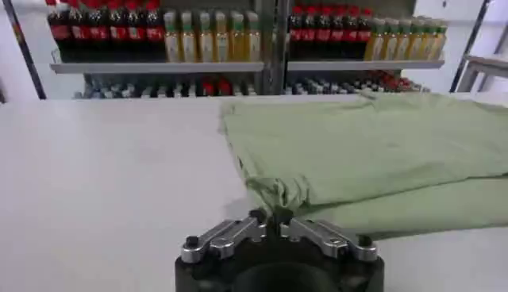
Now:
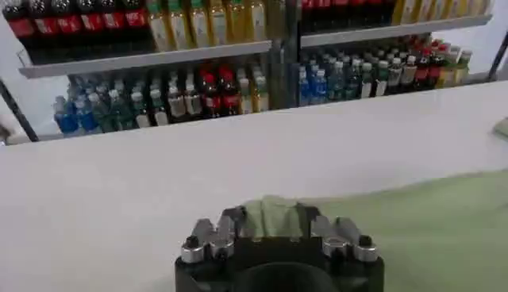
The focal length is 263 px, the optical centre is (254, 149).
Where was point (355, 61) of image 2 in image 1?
[333, 87]
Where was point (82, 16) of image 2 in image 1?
[111, 27]
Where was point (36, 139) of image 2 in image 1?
hidden
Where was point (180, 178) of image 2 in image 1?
[191, 121]
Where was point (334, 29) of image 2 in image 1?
[316, 59]
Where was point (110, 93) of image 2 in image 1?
[123, 92]
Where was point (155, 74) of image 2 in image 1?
[162, 82]
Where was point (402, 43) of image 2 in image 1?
[374, 77]
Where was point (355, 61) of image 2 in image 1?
[334, 87]
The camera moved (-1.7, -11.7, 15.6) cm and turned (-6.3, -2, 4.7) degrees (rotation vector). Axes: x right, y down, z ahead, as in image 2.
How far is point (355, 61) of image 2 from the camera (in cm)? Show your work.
Same point in image 1: (333, 87)
Lens distortion: small
With the camera's turn undone = (333, 87) rotated by (6.3, 2, -4.7) degrees = (339, 48)
Disparity in x = 339 - 355 = -16 px
Pixels from centre = 339 - 254 = 85 px
Depth = (focal length * move right - pixels from centre * move ahead) / disparity = (263 * (-1.7) - 85 * 15.6) / (-16) = (-447.1 - 1326) / (-16) = -1773.1 / (-16) = 110.8 cm
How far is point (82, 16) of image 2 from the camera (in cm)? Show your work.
Same point in image 1: (111, 27)
Lens distortion: small
With the camera's turn undone = (111, 27) rotated by (6.3, 2, -4.7) degrees = (104, 5)
Disparity in x = 104 - 82 = 22 px
Pixels from centre = 104 - 254 = -150 px
Depth = (focal length * move right - pixels from centre * move ahead) / disparity = (263 * (-1.7) - (-150) * 15.6) / 22 = (-447.1 - (-2340)) / 22 = 1892.9 / 22 = 86.0 cm
